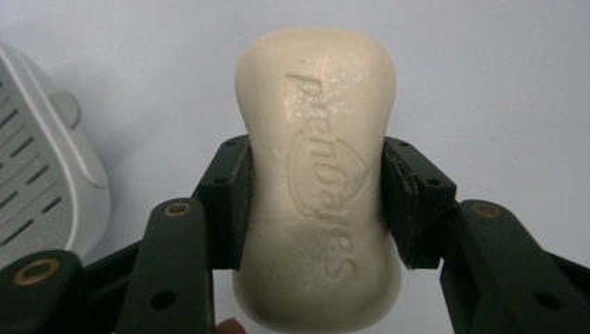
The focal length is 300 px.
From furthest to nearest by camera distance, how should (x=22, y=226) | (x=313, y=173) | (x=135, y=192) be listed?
(x=135, y=192), (x=22, y=226), (x=313, y=173)

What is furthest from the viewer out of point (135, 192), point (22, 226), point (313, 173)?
point (135, 192)

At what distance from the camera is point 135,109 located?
0.607 ft

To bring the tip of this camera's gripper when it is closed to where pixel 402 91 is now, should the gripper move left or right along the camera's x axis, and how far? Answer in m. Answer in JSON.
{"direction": "right", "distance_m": 0.064}

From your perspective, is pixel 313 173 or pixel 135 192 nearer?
pixel 313 173

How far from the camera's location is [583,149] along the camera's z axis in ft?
0.636

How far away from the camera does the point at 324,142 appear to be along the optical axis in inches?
3.12

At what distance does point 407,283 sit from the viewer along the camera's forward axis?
179mm

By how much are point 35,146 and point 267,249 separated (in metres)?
0.137

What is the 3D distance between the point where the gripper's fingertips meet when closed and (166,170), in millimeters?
110

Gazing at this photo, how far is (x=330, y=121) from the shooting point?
79 millimetres

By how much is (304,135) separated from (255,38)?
140 millimetres

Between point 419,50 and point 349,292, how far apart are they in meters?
0.175

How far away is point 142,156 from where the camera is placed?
0.181m

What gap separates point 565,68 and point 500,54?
44mm

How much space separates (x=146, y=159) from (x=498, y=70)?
0.759 ft

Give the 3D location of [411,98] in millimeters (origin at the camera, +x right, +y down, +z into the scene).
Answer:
(74, -44, 193)

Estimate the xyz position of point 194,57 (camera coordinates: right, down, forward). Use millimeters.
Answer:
(-64, -69, 191)

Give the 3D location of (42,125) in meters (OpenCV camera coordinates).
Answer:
(-0.109, -0.018, 0.129)

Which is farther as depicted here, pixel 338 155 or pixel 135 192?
pixel 135 192

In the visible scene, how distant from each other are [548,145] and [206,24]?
23.4 cm

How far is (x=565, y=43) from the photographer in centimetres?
20.0

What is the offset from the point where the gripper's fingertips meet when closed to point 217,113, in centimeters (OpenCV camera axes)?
(-5.3, -2.9, 7.9)

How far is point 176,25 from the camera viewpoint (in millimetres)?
193

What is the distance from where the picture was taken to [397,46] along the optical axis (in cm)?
19.7

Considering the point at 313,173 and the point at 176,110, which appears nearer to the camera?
the point at 313,173

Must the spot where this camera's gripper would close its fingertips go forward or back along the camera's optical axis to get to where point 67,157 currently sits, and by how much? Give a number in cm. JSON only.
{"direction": "forward", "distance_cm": 2.2}
